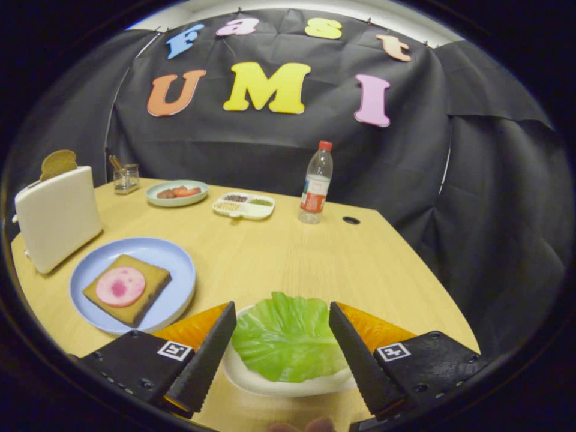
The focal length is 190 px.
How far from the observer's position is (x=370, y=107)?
2.135ft

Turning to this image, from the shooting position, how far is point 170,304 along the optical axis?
0.17 metres

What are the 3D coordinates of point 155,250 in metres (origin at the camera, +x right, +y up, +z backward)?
(-0.223, -0.065, -0.262)

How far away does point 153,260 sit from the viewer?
0.24 meters

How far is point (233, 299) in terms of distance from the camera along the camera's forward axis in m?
0.22

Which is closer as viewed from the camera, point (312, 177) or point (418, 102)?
point (312, 177)

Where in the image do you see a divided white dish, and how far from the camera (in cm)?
[244,206], 52.6 cm

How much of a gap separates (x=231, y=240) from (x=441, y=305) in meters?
0.43

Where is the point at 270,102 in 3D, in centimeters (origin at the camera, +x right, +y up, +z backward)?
(-7.5, 55.3, -68.4)

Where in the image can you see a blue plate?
(165,258)

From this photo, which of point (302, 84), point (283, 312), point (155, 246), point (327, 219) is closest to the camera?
point (283, 312)

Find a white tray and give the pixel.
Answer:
(261, 381)

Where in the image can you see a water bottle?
[315,183]

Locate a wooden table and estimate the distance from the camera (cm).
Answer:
(285, 251), 35.8 cm

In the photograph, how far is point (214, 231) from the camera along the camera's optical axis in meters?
0.39

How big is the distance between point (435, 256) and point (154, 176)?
1.43 meters

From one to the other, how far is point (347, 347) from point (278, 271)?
8.51 inches

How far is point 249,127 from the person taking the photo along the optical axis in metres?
0.73

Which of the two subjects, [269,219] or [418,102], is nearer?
[269,219]

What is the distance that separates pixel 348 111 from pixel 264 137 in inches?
15.03

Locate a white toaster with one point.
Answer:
(57, 217)

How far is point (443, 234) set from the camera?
2.122 ft

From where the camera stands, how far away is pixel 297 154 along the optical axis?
2.522 ft
